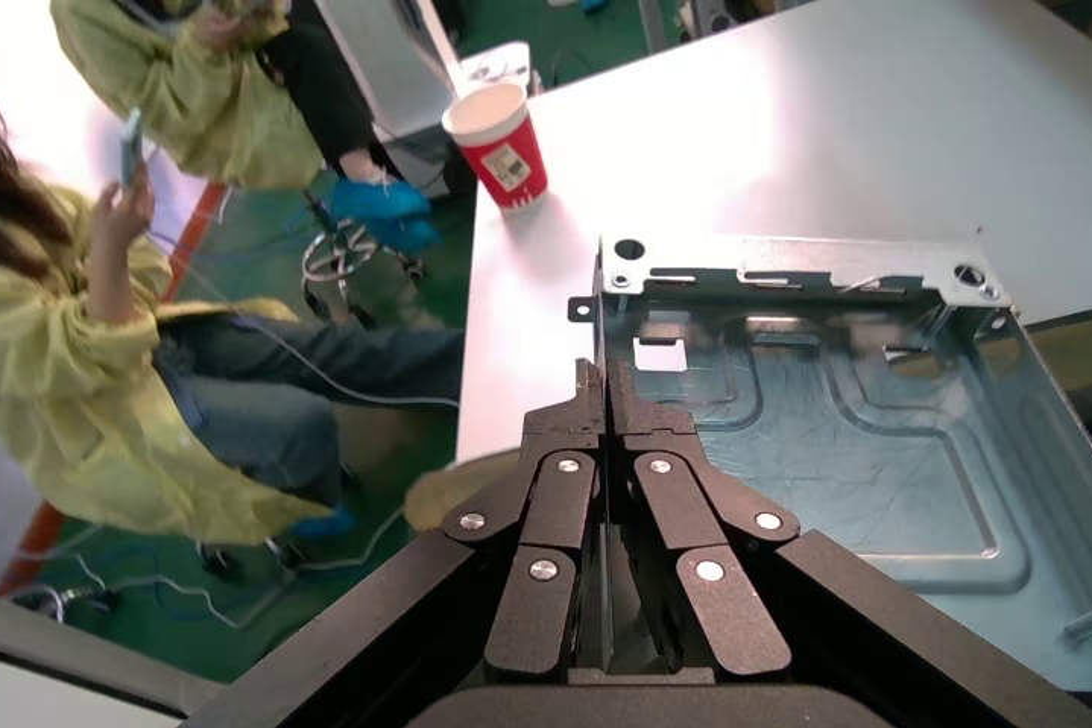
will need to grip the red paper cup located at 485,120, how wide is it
6.8 cm.
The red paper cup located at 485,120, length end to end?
11.9 cm.
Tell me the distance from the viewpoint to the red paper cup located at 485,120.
64.3 cm.
